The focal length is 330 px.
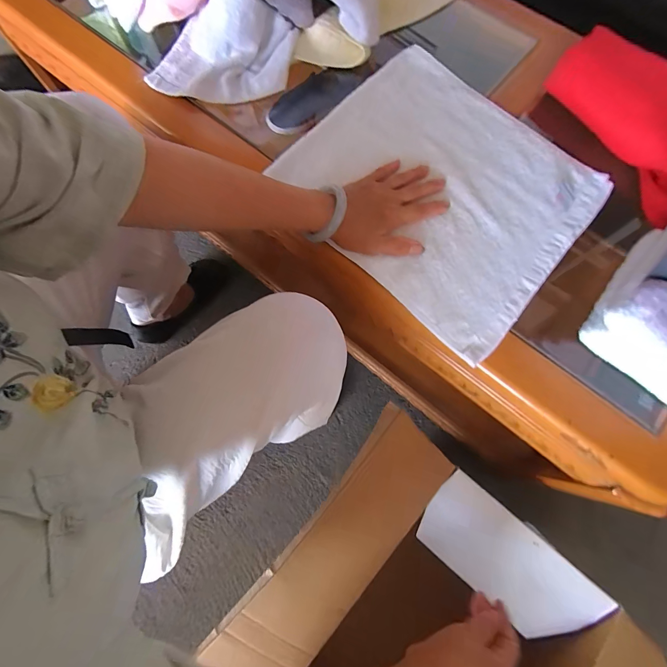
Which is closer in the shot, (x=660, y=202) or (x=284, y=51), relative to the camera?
(x=660, y=202)

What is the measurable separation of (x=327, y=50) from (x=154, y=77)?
0.26 m

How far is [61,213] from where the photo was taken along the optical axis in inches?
10.63

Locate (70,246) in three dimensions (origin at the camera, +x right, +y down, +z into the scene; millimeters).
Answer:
(-238, -79, 300)

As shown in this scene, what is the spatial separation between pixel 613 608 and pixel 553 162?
59.4cm

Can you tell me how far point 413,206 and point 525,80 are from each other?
310 mm

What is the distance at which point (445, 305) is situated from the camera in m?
0.39

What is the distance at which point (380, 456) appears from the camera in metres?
0.42

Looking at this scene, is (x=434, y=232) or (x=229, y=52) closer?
(x=434, y=232)

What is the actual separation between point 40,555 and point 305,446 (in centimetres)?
55.4

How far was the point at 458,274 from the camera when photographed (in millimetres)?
400

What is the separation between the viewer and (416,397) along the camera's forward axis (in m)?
0.67

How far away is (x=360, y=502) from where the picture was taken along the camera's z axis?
0.41 m

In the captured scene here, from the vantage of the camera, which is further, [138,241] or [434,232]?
[138,241]

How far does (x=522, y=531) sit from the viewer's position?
0.46 m

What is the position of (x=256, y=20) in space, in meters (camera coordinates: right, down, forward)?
(-0.104, -0.425, 0.450)

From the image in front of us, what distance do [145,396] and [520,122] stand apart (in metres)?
0.59

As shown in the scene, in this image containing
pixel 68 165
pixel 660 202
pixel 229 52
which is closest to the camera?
pixel 68 165

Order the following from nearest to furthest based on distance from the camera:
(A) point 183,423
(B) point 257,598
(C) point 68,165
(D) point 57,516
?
(D) point 57,516 < (C) point 68,165 < (A) point 183,423 < (B) point 257,598

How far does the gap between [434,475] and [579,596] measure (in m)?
0.24

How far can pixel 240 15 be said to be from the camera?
17.37 inches

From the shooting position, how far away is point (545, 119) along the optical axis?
0.51 metres

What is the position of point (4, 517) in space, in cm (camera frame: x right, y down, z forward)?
(-17.5, 9.8, 17.6)
